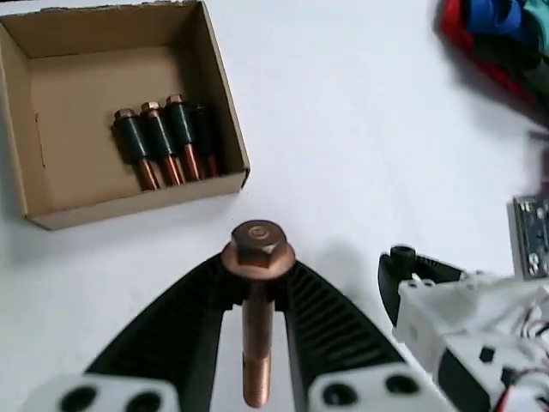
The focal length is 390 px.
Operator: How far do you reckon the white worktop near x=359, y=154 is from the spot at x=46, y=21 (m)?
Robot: 0.282
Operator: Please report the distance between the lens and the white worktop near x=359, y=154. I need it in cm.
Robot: 36.5
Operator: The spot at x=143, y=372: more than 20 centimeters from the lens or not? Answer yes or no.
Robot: No
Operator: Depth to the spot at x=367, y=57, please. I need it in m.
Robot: 0.402
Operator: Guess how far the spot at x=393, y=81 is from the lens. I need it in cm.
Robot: 39.8
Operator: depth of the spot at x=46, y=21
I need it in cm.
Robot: 30.1
